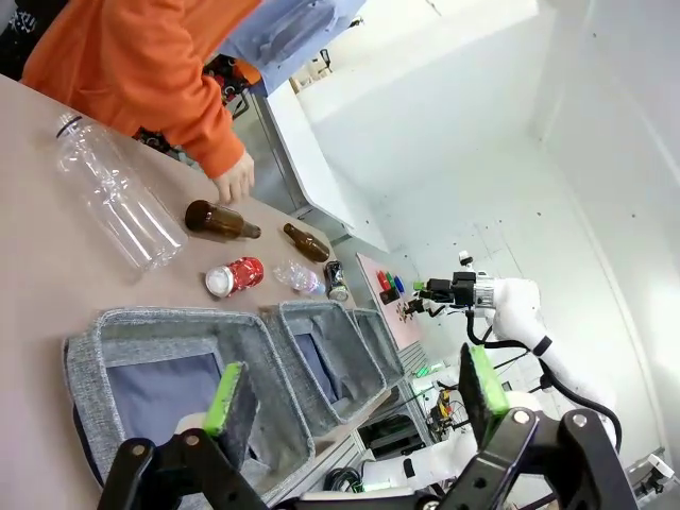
Let's figure out how wide the red can at (236, 277) is.
A: 45 mm
B: 66 mm

A

Looking at this photo, what's the depth of the red can at (236, 277)?
A: 603 mm
B: 339 mm
C: 1074 mm

A

